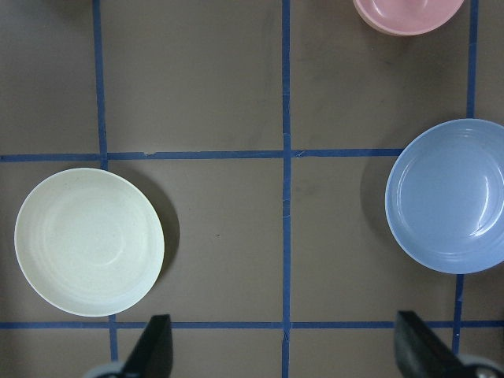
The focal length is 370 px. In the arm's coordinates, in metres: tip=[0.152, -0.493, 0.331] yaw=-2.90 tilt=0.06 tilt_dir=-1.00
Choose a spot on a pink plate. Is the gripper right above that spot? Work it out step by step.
Pink plate: at (394, 17)
Spot straight below the gripper: (268, 218)
Gap right in the picture ~ 0.162 m
Gap up in the picture ~ 0.251 m
Picture right, in the arm's axes = (cos(yaw), sin(yaw)) = (cos(-2.90), sin(-2.90)) = (-0.971, -0.239)
Picture up, in the arm's axes = (-sin(yaw), cos(yaw)) = (0.239, -0.971)
Move = gap right * picture right + gap up * picture up = 0.162 * (-0.971, -0.239) + 0.251 * (0.239, -0.971) = (-0.097, -0.282) m
Goal = tip + move = (0.152, -0.493) + (-0.097, -0.282) = (0.055, -0.775) m
Distance to move = sqrt((-0.097)**2 + (-0.282)**2) = 0.298 m
Lined up (within 0.02 m)? 0.298 >= 0.02, so no
